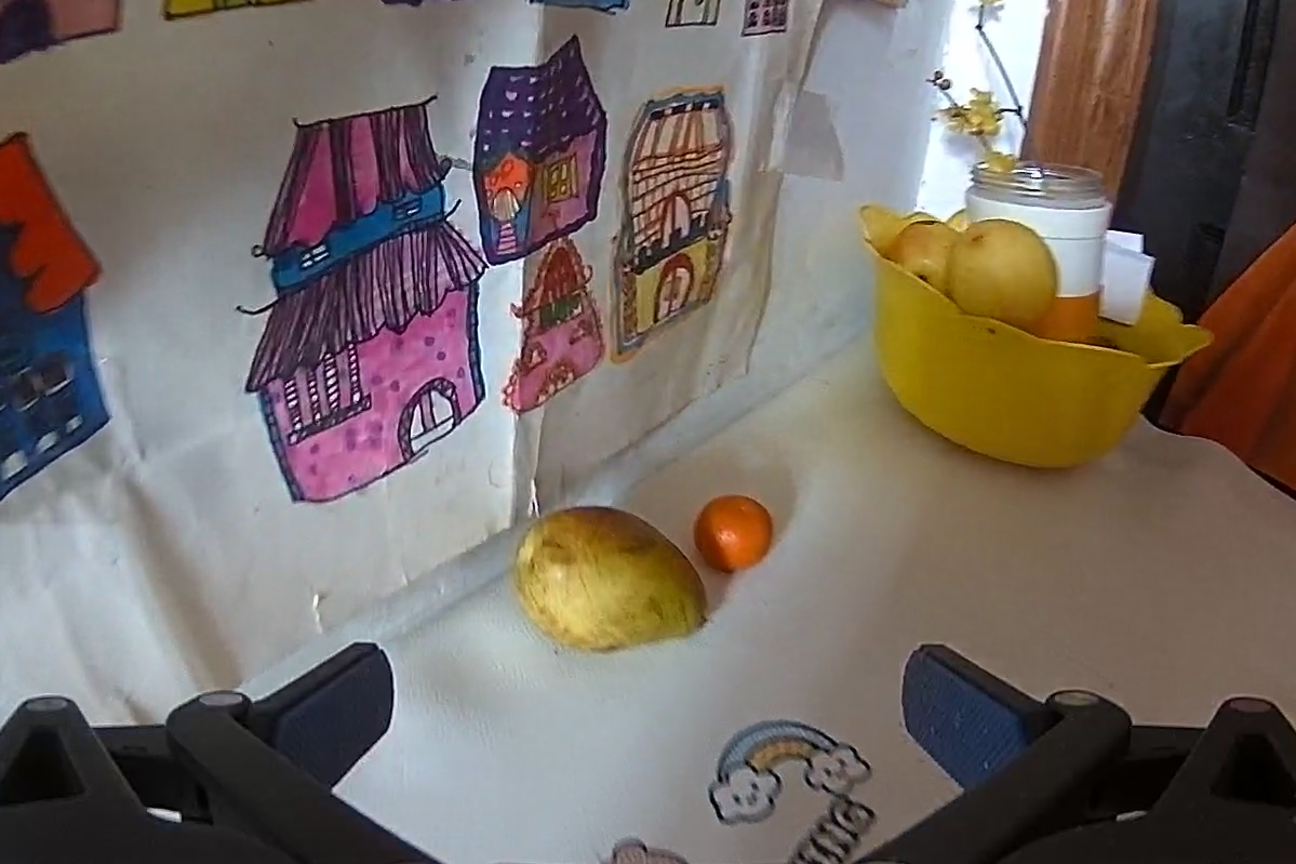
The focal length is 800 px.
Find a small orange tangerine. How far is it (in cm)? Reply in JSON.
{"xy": [733, 532], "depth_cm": 32.3}
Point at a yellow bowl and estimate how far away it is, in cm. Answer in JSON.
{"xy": [998, 389], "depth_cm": 37.5}
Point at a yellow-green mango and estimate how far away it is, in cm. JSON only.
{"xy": [609, 579], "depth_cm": 26.2}
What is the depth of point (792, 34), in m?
0.32
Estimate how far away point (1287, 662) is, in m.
0.30
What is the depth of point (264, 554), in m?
0.21
